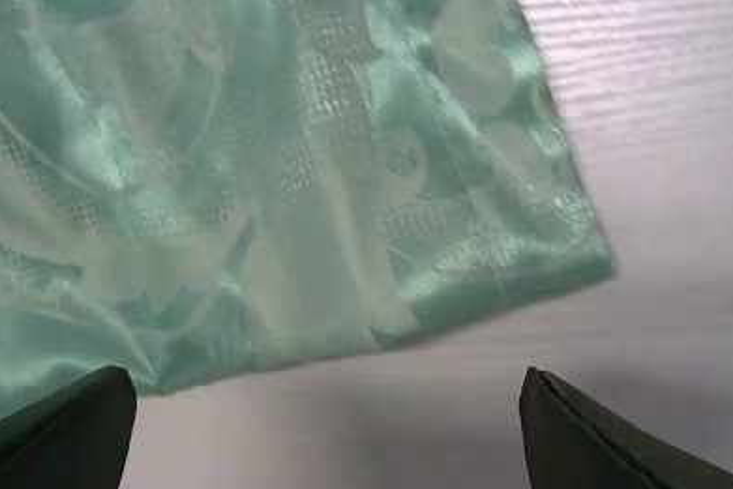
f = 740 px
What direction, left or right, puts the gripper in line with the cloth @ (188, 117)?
My answer: left.
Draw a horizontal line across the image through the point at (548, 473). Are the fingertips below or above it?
In the image, the fingertips are above the point at (548, 473).
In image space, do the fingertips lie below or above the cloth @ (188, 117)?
In the photo, the fingertips are below the cloth @ (188, 117).
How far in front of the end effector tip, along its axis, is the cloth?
Approx. 3.5 in.
